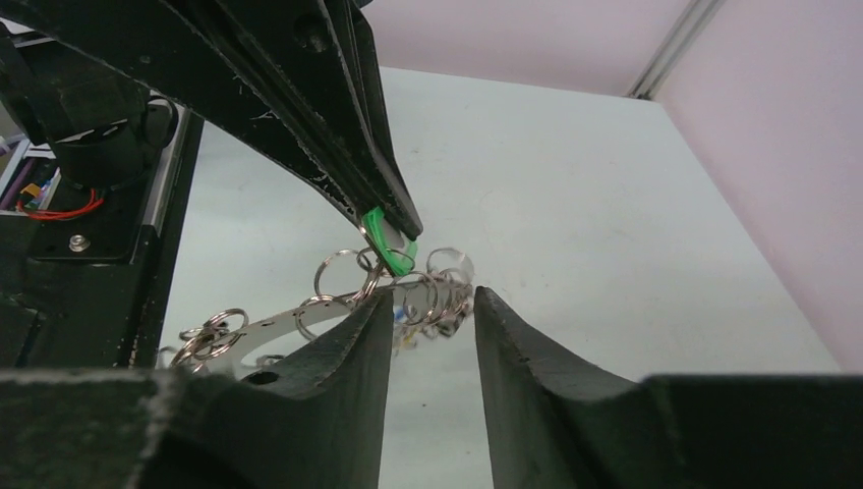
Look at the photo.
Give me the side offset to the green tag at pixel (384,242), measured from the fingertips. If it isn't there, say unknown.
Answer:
15 mm to the left
